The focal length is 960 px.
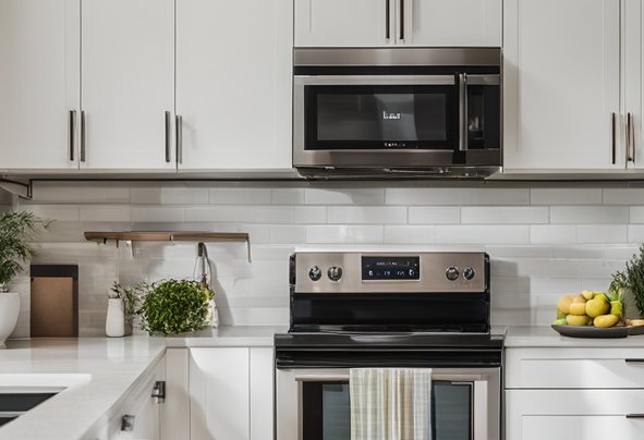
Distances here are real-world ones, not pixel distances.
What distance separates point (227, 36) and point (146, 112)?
14.1 inches

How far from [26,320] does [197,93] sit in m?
1.02

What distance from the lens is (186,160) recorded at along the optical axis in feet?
10.5

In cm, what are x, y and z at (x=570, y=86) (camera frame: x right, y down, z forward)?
(80, -43, 307)

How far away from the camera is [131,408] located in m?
2.14

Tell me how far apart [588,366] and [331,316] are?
90 centimetres

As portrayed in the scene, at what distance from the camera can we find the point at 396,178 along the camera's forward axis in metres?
3.36

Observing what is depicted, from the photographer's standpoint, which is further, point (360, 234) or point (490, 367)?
point (360, 234)

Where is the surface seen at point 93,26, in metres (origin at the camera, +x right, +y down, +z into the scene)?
(-0.72, -0.62, 3.26)

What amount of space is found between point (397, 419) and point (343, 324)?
543 millimetres

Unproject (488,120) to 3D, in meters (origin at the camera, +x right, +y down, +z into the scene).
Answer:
(0.53, -0.32, 3.06)

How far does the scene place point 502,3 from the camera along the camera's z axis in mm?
3102

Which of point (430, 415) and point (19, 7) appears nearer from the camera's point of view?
point (430, 415)

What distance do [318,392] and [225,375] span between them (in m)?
0.29

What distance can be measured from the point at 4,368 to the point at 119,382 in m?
0.47

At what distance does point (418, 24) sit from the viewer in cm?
312

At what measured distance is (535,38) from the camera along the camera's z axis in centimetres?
309

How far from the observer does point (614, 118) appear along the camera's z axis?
3045mm

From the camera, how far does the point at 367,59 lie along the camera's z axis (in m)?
3.12

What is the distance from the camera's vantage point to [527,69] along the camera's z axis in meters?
3.08
